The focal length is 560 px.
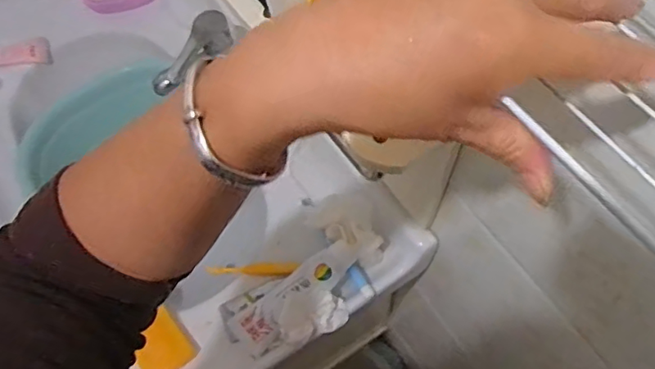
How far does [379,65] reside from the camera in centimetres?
20.2

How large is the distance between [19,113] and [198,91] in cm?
83.2

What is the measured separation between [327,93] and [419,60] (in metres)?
0.036

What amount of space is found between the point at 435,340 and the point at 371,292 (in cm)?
50.4

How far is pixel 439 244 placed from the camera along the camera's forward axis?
704mm

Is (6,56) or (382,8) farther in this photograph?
(6,56)

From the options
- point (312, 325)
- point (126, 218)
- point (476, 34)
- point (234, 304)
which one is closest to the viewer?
point (476, 34)

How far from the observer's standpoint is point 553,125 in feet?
1.237

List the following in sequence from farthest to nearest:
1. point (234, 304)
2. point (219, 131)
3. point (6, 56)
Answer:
point (6, 56) > point (234, 304) > point (219, 131)

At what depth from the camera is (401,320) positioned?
113.9cm

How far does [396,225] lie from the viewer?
0.697 metres

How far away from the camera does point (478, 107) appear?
0.699 feet

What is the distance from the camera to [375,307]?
42.19 inches

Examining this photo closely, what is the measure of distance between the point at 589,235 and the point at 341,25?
321 millimetres

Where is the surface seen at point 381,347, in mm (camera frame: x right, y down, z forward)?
(113, 344, 1190)

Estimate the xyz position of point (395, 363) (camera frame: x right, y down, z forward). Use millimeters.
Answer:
(142, 372, 1169)

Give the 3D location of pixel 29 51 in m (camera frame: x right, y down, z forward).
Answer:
(-0.475, -0.212, 0.898)

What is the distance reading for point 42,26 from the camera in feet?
3.159

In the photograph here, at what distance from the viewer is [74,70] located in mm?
941

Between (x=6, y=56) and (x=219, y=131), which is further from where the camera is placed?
(x=6, y=56)

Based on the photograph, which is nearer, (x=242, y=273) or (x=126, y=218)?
(x=126, y=218)

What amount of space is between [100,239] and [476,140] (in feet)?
0.578

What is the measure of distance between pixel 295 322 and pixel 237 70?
0.466 metres
